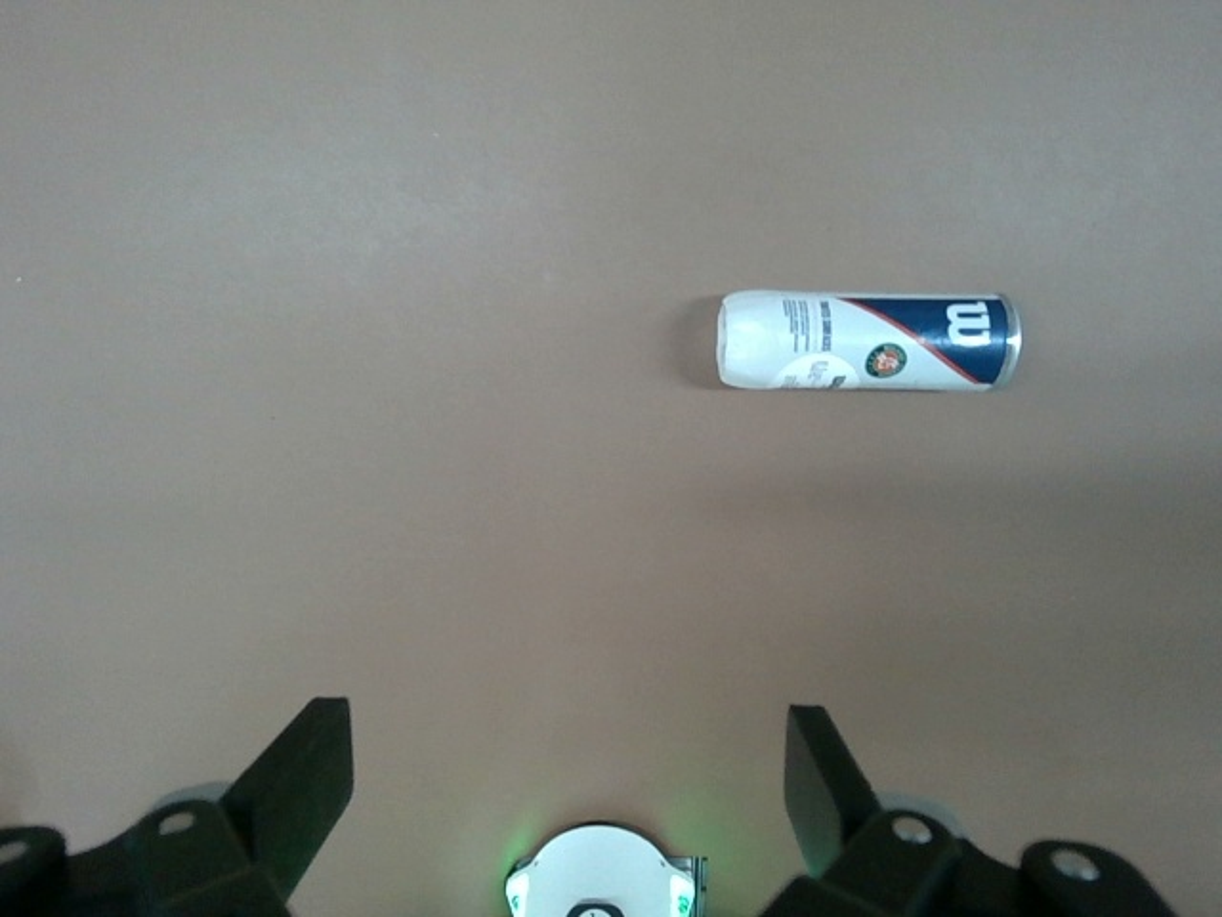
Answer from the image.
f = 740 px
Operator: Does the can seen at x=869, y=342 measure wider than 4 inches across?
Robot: no
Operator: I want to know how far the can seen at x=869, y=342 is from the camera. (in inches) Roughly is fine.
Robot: 21 inches
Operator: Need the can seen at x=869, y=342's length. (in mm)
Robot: 223 millimeters
